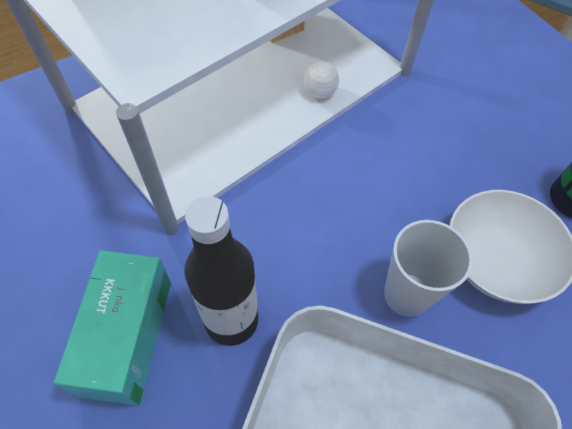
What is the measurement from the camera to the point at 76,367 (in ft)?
1.49

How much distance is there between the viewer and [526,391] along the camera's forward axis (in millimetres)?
465

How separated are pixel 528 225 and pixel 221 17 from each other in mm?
422

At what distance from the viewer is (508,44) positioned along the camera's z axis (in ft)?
2.56

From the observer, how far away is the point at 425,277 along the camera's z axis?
564 mm

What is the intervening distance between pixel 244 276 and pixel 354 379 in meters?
0.19

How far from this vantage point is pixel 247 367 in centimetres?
52.4

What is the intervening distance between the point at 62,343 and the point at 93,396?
0.264ft

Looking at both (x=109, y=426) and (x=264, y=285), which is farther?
(x=264, y=285)

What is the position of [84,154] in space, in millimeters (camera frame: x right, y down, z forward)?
(-267, -79, 657)

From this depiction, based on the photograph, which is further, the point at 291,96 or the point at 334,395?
the point at 291,96

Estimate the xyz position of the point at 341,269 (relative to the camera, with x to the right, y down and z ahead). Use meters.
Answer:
(0.065, 0.065, 0.582)

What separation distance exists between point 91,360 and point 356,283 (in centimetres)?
29.0

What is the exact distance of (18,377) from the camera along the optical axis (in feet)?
1.69

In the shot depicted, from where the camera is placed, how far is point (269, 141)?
66.1 cm

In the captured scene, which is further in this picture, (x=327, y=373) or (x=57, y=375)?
(x=327, y=373)

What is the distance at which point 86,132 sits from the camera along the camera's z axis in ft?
2.22
